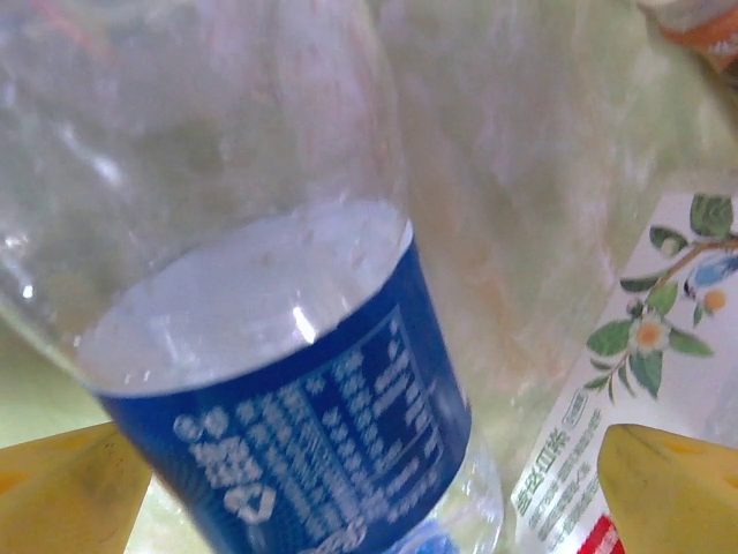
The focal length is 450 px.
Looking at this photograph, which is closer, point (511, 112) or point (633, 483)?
point (633, 483)

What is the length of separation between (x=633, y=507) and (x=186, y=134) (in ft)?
0.366

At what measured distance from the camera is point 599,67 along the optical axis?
0.128 metres

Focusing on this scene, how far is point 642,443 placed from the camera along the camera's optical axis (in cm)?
7.6

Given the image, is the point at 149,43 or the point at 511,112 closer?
the point at 149,43

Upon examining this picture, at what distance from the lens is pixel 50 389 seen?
9.7 centimetres

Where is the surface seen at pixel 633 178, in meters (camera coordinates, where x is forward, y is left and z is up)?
(0.144, -0.085, 0.032)

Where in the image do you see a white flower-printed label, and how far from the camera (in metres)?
[646,371], 0.122 metres

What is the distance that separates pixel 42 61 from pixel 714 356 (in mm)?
157

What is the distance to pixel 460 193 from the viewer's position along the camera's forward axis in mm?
122

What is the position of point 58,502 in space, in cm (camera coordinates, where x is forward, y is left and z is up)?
(6.6, 4.6, -3.3)

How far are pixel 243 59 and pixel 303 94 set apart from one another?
14 millimetres

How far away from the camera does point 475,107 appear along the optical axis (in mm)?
118

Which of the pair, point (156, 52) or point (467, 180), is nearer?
point (156, 52)

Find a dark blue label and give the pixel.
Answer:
(287, 392)

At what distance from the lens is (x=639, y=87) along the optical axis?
0.136m

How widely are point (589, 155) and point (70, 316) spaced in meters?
0.141

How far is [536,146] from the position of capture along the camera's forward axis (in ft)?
0.418

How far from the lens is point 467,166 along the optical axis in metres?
0.121
